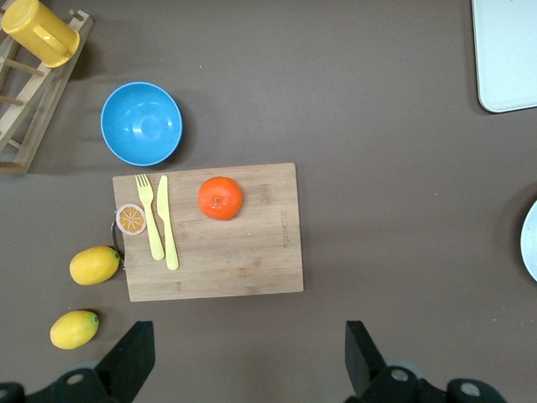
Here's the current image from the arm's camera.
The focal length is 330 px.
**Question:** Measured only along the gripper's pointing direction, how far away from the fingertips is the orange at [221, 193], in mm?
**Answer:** 367

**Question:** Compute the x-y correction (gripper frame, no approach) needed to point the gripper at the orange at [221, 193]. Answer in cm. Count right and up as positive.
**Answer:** [-7.1, 4.9]

